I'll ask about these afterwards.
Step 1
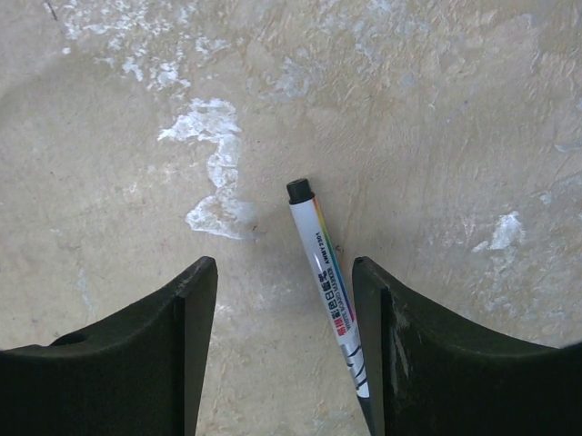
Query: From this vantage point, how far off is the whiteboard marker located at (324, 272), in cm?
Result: 16.1
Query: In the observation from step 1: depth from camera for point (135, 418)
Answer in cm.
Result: 6.5
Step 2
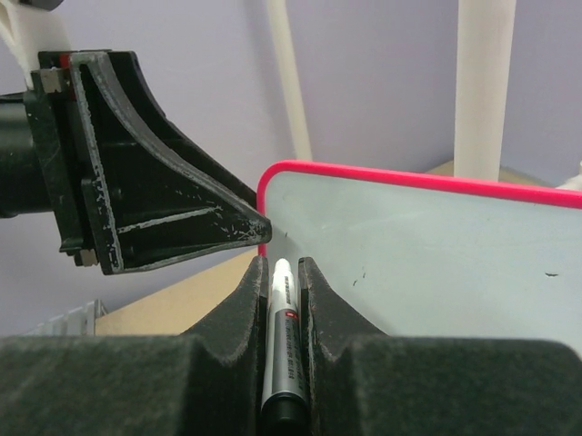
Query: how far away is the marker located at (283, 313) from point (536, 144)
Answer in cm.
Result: 68.2
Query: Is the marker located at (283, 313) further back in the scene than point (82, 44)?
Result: No
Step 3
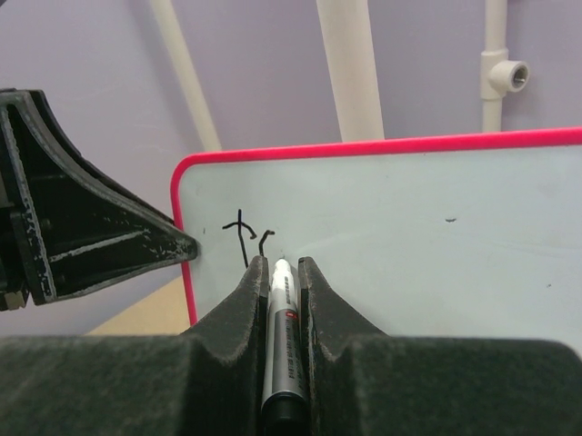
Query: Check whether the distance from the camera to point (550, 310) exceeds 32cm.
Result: No
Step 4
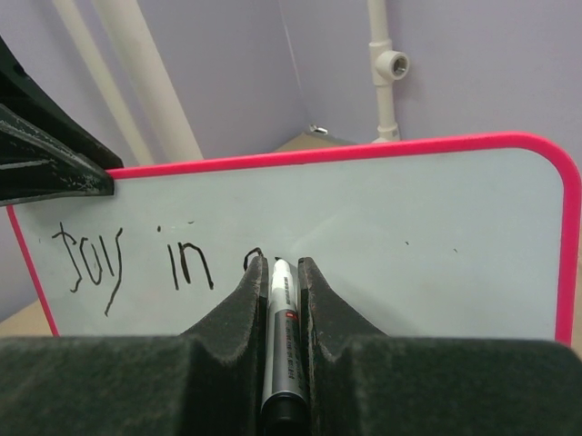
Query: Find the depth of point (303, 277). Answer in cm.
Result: 13.2
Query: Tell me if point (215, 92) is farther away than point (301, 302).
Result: Yes
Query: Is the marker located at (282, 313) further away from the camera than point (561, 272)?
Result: No
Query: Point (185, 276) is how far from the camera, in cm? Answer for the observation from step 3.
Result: 25.1
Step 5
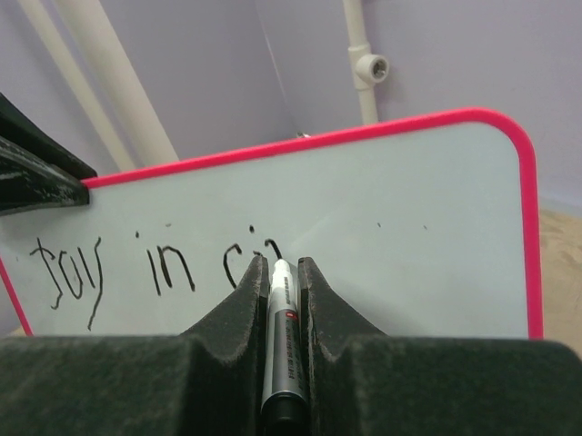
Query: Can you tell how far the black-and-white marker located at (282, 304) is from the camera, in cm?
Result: 11.9
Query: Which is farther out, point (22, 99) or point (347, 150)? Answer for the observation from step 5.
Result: point (22, 99)
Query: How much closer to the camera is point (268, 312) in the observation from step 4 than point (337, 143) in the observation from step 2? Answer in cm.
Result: 54.9
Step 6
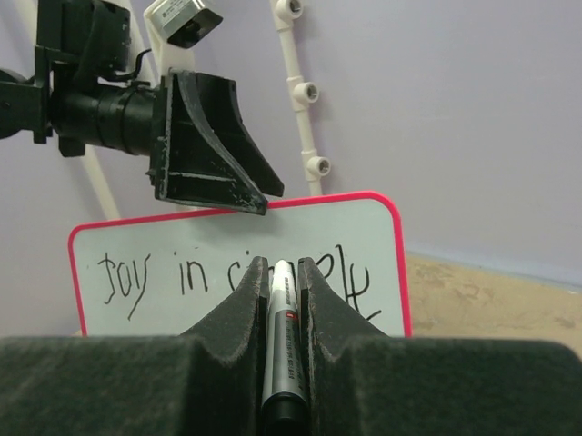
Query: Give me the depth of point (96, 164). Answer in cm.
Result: 74.1
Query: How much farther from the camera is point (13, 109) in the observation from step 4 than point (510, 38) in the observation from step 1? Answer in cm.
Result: 8.9
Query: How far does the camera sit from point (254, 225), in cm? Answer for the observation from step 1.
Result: 16.6
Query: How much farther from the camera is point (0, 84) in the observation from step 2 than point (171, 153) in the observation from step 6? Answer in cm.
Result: 15.2
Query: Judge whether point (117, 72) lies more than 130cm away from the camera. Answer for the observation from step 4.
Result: No
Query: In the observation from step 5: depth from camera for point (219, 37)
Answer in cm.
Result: 71.9
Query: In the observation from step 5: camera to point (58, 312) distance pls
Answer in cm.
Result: 28.2
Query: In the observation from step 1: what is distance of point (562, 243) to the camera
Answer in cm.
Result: 15.2
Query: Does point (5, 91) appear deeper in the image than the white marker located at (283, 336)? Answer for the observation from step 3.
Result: Yes
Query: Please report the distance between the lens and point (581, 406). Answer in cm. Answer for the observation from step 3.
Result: 3.0
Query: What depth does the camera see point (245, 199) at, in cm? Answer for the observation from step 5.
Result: 20.6
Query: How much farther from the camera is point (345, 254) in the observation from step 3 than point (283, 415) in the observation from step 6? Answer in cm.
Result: 12.1
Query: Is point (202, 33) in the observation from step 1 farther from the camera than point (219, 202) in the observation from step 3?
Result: No
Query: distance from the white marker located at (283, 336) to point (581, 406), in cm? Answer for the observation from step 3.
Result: 7.5
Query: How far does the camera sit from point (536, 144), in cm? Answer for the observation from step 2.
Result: 64.3
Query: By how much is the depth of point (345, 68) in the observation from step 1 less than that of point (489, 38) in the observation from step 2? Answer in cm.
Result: 4.7
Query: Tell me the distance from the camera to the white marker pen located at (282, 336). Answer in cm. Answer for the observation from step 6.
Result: 9.8
